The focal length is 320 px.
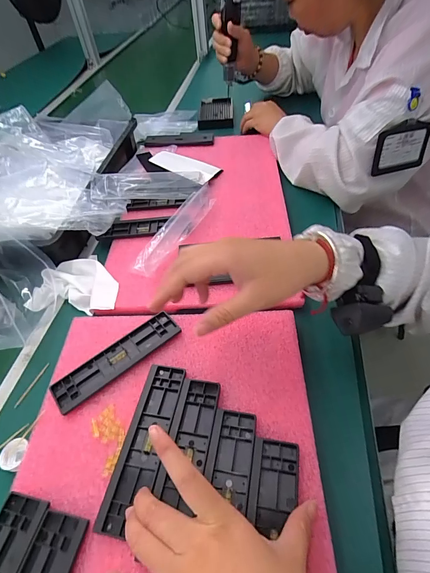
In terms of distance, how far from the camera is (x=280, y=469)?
0.298m

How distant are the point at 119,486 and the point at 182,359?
141 mm

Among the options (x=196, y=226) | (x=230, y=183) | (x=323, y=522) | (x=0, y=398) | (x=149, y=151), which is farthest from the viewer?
(x=149, y=151)

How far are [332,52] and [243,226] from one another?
51.8 cm

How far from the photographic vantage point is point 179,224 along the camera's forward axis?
529mm

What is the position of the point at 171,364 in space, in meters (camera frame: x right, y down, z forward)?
(-0.052, 0.092, 0.382)

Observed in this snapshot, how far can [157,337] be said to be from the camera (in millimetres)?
403

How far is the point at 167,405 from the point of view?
0.347 meters

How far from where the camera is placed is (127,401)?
1.169ft

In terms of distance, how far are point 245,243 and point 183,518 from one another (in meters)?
0.227

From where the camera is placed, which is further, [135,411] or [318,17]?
[318,17]

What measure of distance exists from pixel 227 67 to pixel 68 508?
84.3 cm

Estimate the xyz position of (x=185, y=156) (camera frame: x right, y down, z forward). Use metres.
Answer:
(-0.062, -0.277, 0.684)

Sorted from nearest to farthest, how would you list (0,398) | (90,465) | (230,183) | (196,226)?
1. (90,465)
2. (0,398)
3. (196,226)
4. (230,183)

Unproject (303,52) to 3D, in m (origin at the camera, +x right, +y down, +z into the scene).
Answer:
(0.225, -0.592, 0.810)

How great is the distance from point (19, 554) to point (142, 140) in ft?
2.641

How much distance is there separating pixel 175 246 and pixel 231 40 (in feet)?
1.620

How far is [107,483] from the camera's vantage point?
30.3 cm

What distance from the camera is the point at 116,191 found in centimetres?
55.9

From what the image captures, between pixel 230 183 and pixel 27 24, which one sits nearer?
pixel 230 183

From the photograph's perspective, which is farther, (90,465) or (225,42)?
(225,42)

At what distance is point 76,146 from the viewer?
706mm

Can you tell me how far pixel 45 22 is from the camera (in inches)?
73.14
